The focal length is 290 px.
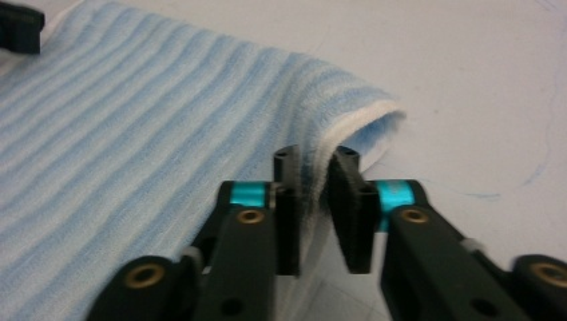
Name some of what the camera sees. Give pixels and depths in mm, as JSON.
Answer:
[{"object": "towel", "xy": [134, 134], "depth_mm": 160}]

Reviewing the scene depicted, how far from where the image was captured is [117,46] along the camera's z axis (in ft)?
0.694

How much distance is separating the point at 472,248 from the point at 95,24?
27.8cm

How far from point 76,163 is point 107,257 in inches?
2.76

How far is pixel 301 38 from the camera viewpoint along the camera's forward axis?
0.201 m

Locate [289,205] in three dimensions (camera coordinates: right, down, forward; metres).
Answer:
(0.002, 0.011, 0.075)

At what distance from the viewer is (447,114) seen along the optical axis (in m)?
0.148

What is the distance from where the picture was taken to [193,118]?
16.1 cm

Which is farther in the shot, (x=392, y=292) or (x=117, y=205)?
(x=117, y=205)

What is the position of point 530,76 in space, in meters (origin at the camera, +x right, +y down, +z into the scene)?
(0.134, -0.046, 0.155)

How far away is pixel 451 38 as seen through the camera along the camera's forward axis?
18.1cm

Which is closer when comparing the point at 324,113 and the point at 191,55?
the point at 324,113

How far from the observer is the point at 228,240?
0.198ft

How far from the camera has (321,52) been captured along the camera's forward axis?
18.9cm

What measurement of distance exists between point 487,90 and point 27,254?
0.739ft

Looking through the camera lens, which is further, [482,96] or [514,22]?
[514,22]

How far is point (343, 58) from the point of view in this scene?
0.183m
